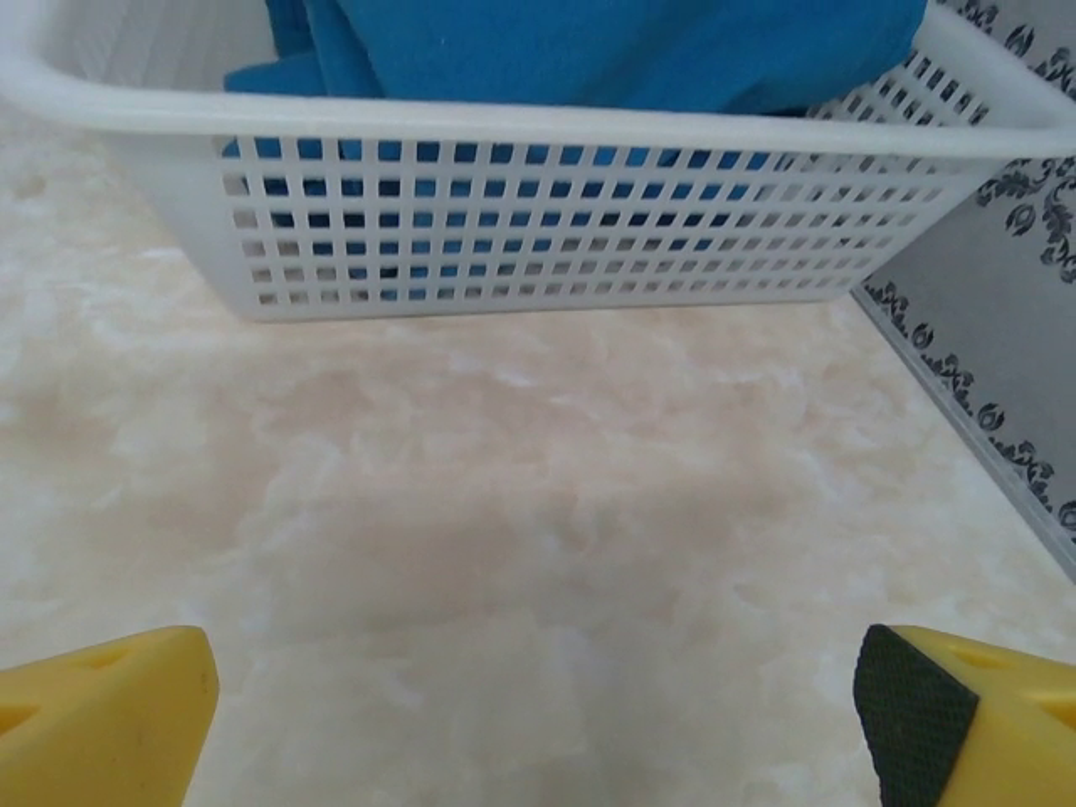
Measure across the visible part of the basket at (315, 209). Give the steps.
True span ≈ 27.6 cm
Edges: (118, 160), (1007, 160)
Span in pixels = 1007 - 118 = 889 px
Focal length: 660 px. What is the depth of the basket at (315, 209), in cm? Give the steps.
Distance = focal length * true span / span in pixels = 660 * 27.6 / 889 = 20.5 cm
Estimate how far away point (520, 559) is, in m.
0.207
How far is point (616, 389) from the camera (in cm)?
26.1
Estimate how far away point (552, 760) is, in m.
0.171
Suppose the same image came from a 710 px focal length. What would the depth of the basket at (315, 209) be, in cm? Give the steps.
Distance = focal length * true span / span in pixels = 710 * 27.6 / 889 = 22.0 cm
